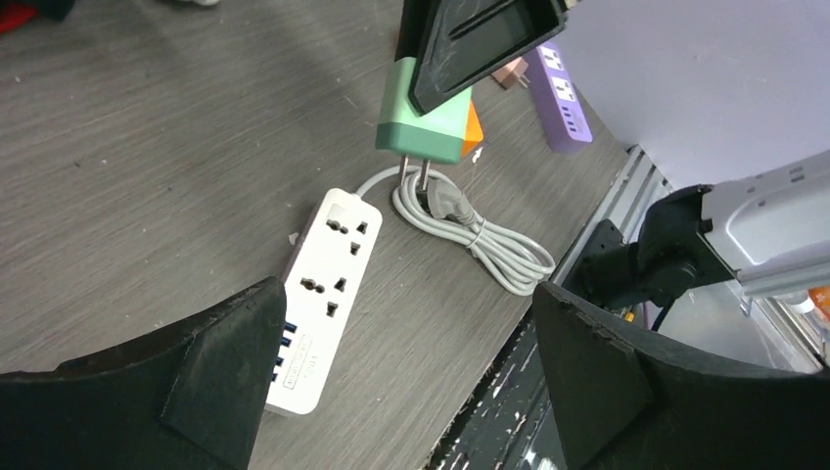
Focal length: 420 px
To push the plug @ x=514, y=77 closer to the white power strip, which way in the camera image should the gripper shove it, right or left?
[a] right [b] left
b
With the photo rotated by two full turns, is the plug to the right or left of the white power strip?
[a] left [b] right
b
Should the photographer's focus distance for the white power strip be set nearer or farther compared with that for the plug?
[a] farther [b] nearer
b
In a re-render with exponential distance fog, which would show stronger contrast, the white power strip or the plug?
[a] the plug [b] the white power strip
b
